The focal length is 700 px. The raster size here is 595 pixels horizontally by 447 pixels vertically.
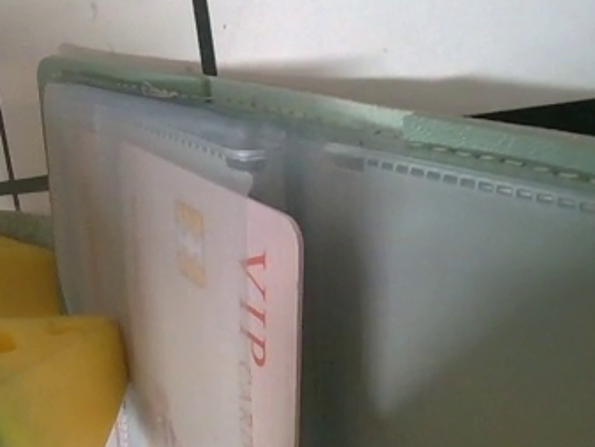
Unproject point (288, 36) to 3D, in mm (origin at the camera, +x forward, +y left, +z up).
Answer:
(99, 1, 26)

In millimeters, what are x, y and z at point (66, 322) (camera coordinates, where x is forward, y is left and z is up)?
(128, 43, -18)

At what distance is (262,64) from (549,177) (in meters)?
0.049

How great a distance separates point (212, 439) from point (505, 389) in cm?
5.3

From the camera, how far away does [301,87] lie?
9.9 centimetres

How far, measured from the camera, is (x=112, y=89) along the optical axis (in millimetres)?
134

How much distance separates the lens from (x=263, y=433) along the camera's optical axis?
97 millimetres

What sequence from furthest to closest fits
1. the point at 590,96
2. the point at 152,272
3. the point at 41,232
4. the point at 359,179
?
1. the point at 41,232
2. the point at 152,272
3. the point at 359,179
4. the point at 590,96

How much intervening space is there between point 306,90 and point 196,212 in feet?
0.080

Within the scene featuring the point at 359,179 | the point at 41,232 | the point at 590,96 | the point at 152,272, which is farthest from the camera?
the point at 41,232

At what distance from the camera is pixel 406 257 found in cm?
8.5

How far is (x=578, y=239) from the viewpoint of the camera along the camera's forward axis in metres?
0.069

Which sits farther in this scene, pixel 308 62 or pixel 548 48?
pixel 308 62

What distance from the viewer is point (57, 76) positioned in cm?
15.4

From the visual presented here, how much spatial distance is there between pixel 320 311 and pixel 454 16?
4.2 cm

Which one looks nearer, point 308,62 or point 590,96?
point 590,96

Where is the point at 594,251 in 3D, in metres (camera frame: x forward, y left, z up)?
(0.068, -0.029, -0.003)

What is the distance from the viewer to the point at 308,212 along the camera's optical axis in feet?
0.320

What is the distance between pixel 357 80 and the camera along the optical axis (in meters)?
0.091

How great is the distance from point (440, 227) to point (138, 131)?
0.059 metres

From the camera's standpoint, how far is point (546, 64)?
72 millimetres

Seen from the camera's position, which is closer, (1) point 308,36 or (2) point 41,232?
(1) point 308,36

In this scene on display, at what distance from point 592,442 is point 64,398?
0.083 m
